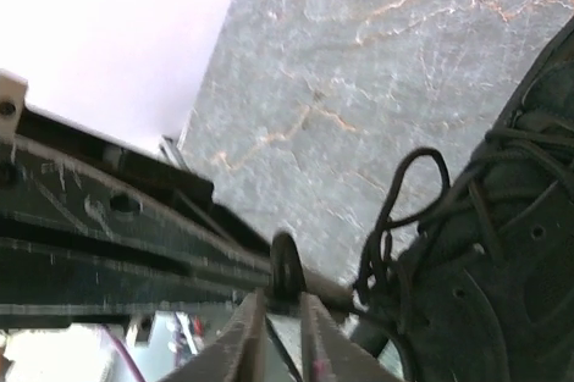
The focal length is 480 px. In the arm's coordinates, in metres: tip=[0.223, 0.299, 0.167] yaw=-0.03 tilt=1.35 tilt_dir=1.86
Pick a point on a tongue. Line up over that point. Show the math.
Tongue: pixel (562, 103)
Where the gripper would land: (379, 316)
Gap right in the picture ~ 0.062 m
Gap up in the picture ~ 0.070 m
Picture right, in the arm's axes = (cos(yaw), sin(yaw)) = (cos(-0.03), sin(-0.03)) = (1.000, -0.030)
Picture up, in the arm's axes = (-sin(yaw), cos(yaw)) = (0.030, 1.000)
Move = gap right * picture right + gap up * picture up = 0.062 * (1.000, -0.030) + 0.070 * (0.030, 1.000) = (0.064, 0.068) m
Target = tip + move = (0.223, 0.299) + (0.064, 0.068) = (0.287, 0.367) m
Length of the move = sqrt(0.064**2 + 0.068**2) = 0.093 m
Already lined up (within 0.02 m)? 0.093 >= 0.02, so no
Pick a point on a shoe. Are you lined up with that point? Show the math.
Shoe: pixel (548, 254)
Where the gripper would land: (379, 316)
Gap right in the picture ~ 0.052 m
Gap up in the picture ~ 0.016 m
Picture right, in the arm's axes = (cos(yaw), sin(yaw)) = (cos(-0.03), sin(-0.03)) = (1.000, -0.030)
Picture up, in the arm's axes = (-sin(yaw), cos(yaw)) = (0.030, 1.000)
Move = gap right * picture right + gap up * picture up = 0.052 * (1.000, -0.030) + 0.016 * (0.030, 1.000) = (0.052, 0.014) m
Target = tip + move = (0.223, 0.299) + (0.052, 0.014) = (0.275, 0.313) m
Length of the move = sqrt(0.052**2 + 0.014**2) = 0.054 m
Lined up (within 0.02 m)? 0.054 >= 0.02, so no
